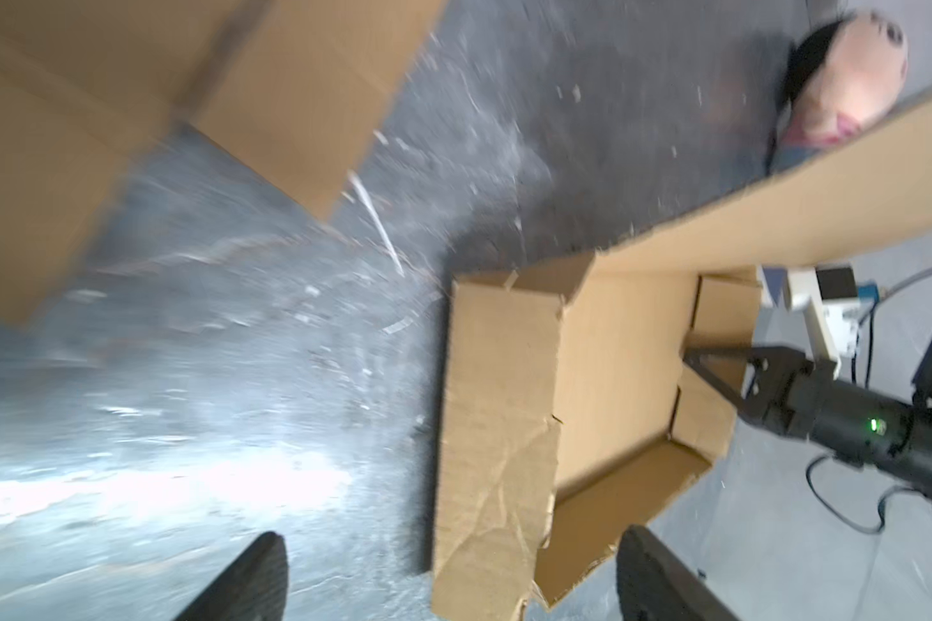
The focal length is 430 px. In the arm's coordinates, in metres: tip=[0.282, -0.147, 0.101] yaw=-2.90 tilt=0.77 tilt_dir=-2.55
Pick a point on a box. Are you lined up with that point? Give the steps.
Box: at (584, 429)
Going straight down, the gripper lands at: (284, 417)
Error right in the picture ~ 0.213 m
Error up in the picture ~ -0.077 m
Picture right, in the arm's axes = (cos(yaw), sin(yaw)) = (cos(-2.90), sin(-2.90)) = (-0.971, -0.239)
Picture up, in the arm's axes = (-sin(yaw), cos(yaw)) = (0.239, -0.971)
Move = error right * picture right + error up * picture up = 0.213 * (-0.971, -0.239) + (-0.077) * (0.239, -0.971) = (-0.225, 0.024) m
Target = tip + move = (0.282, -0.147) + (-0.225, 0.024) = (0.057, -0.123) m
Distance to move = sqrt((-0.225)**2 + 0.024**2) = 0.226 m
Lined up (within 0.02 m)? 0.226 >= 0.02, so no
